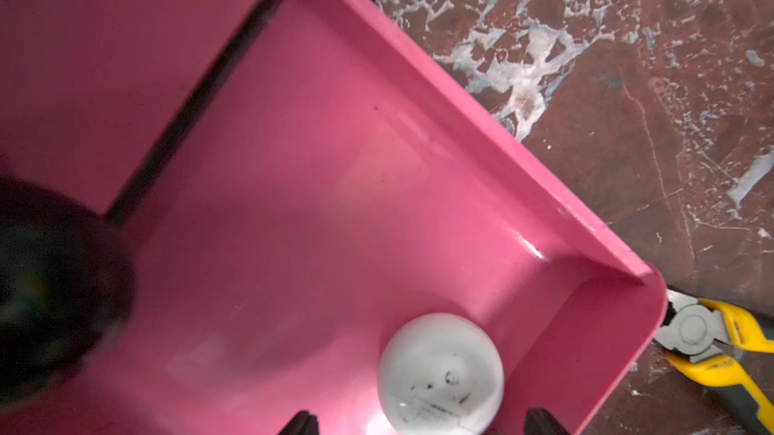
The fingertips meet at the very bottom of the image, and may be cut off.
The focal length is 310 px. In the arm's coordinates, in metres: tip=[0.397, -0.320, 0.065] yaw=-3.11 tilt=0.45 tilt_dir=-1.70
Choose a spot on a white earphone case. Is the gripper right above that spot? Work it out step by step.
White earphone case: pixel (441, 381)
Where the gripper would land: (418, 396)
Offset right in the picture: about 0.008 m
Offset up in the picture: about 0.005 m
Picture right, in the arm's axes = (cos(yaw), sin(yaw)) = (cos(-3.11), sin(-3.11)) = (-1.000, -0.032)
Picture up, in the arm's axes = (-sin(yaw), cos(yaw)) = (0.032, -1.000)
Move = offset right * picture right + offset up * picture up = 0.008 * (-1.000, -0.032) + 0.005 * (0.032, -1.000) = (-0.008, -0.005) m
Goal = tip + move = (0.397, -0.320) + (-0.008, -0.005) = (0.389, -0.325) m
Length of the move = sqrt((-0.008)^2 + (-0.005)^2) = 0.009 m
Lined up (within 0.02 m)? 0.009 < 0.02, so yes
